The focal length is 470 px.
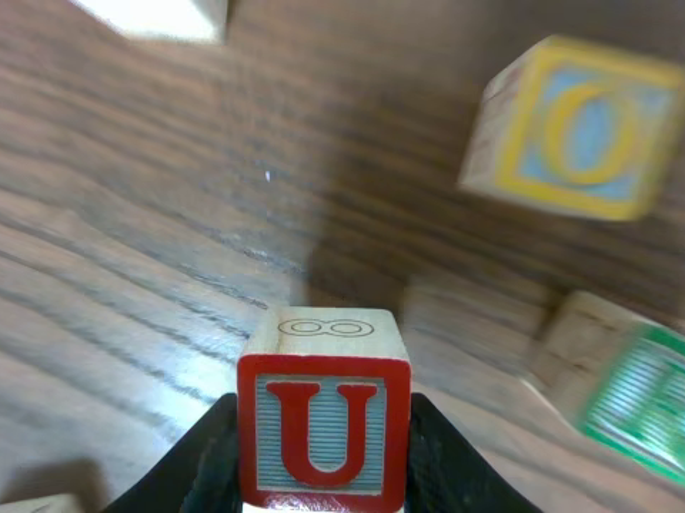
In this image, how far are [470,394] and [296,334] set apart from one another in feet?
0.22

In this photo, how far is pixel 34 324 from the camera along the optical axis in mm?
133

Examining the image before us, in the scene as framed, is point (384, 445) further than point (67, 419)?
No

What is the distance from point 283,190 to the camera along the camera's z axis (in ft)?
0.41

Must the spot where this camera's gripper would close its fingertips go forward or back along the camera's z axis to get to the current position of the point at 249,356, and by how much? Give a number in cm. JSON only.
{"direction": "back", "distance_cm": 1.8}

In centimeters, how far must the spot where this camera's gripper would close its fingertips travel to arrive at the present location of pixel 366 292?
4.3

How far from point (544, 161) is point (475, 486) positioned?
6.2cm

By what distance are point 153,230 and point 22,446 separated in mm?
83

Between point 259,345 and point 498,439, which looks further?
point 498,439

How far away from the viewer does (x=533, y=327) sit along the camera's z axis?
128mm

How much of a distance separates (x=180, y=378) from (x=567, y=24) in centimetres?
14.0

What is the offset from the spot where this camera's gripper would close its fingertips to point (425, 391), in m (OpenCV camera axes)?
(0.030, 0.004, 0.037)

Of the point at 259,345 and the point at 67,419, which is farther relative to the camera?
the point at 67,419

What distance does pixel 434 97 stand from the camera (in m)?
0.12

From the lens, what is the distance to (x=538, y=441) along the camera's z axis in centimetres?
13.2

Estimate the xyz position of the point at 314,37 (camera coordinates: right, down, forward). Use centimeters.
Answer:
(-0.7, -5.6, 11.9)

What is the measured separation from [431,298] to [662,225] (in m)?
0.06

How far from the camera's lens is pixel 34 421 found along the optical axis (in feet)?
0.45

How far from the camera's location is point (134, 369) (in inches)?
5.29

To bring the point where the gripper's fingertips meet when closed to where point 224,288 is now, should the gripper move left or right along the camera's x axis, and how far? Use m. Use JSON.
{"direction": "left", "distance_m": 0.027}

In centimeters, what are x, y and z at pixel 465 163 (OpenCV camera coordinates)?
(3.2, -2.4, 12.3)

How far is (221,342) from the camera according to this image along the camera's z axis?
0.433 feet

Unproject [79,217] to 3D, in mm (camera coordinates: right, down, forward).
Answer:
(-76, -11, 128)

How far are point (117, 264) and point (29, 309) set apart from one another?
32 mm

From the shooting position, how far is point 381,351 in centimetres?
8.1
